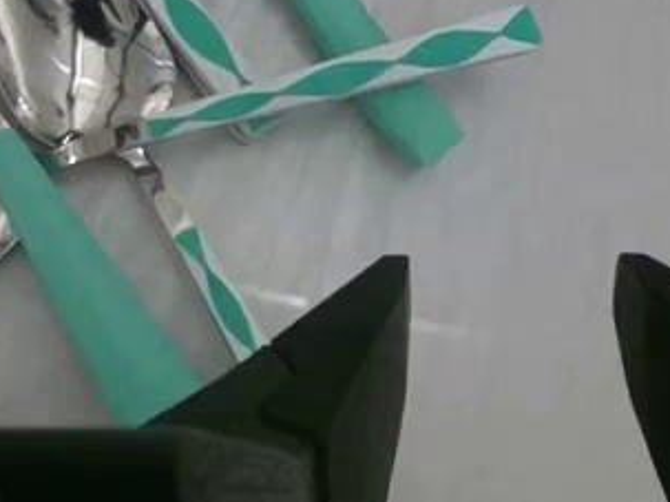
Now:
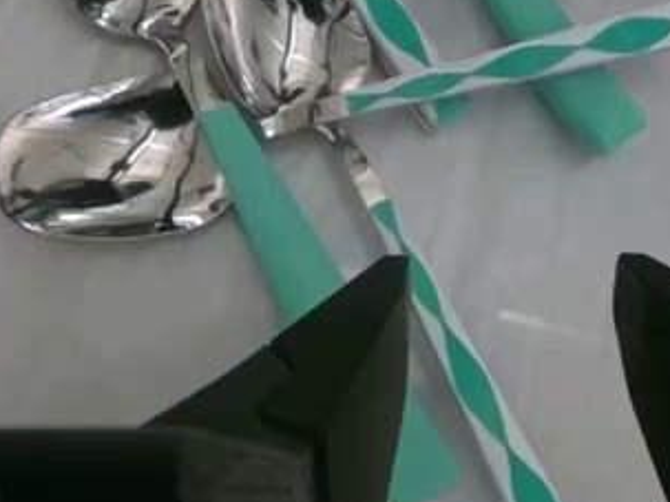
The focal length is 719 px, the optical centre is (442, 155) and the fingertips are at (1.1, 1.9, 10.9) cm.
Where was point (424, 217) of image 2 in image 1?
[237, 244]
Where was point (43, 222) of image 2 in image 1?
out of view
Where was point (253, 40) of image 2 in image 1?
[33, 63]
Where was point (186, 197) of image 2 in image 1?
out of view
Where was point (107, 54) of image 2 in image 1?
out of view
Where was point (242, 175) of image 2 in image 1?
[29, 211]
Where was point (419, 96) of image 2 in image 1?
[224, 118]
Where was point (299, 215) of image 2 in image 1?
[100, 251]
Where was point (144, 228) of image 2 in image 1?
out of view
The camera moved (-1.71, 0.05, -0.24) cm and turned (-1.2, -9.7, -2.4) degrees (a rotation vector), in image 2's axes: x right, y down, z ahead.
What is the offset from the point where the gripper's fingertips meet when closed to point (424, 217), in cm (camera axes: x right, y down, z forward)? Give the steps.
In image 1: (237, 244)
Lens distortion: small
With the camera's turn undone = (237, 244) rotated by (1.2, 9.7, 2.4) degrees = (361, 220)
Shift in x = 361 − 424 = -63 px
Pixels from centre = 361 − 442 = -81 px
Depth = (focal length × move right − pixels from centre × move ahead) ÷ shift = (719 × (-1.71) − (-81) × (-0.24)) ÷ (-63) = (-1229.49 − 19.44) ÷ (-63) = -1248.93 ÷ (-63) = 19.8 cm
Right of the camera = (x − centre x) × depth ÷ focal length = (424 − 442) × 19.8 ÷ 719 = -0.5 cm
Down from the camera = (y − centre y) × depth ÷ focal length = (217 − 155) × 19.8 ÷ 719 = 1.7 cm
From the fingertips = (right, down, depth) − fingertips = (-0.5, 1.7, 19.8) − (1.1, 1.9, 10.9) = (-1.6, -0.2, 8.9) cm
If I closed now, would that point be between the fingertips? no
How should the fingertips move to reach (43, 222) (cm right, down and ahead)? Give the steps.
In image 1: out of view, so can't triangulate
Depth by eye ≈ 16.3 cm
Right of the camera ≈ -9.2 cm
Down from the camera ≈ 1.5 cm
From the fingertips = (right, down, depth) − fingertips = (-9.2, 1.5, 16.3) − (1.1, 1.9, 10.9) = (-10.3, -0.4, 5.4) cm
If I closed now, would that point be between the fingertips? no
